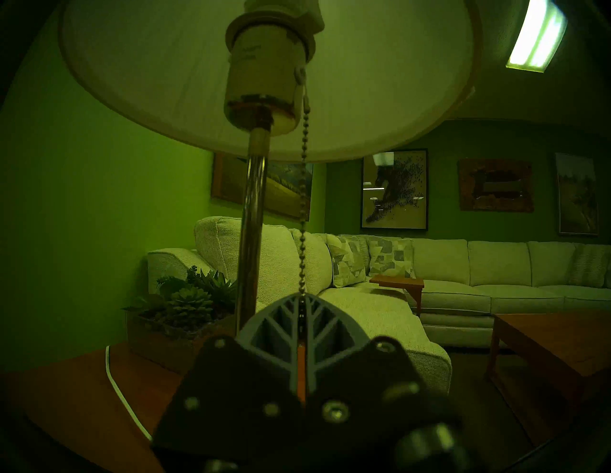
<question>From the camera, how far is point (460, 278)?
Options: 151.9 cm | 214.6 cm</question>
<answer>214.6 cm</answer>
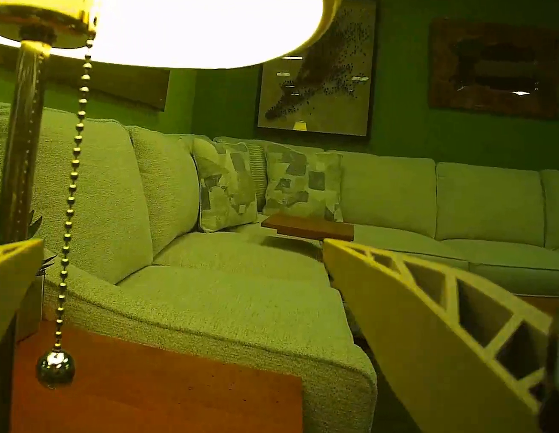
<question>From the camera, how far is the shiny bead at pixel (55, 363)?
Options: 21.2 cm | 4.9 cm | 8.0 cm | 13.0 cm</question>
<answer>13.0 cm</answer>
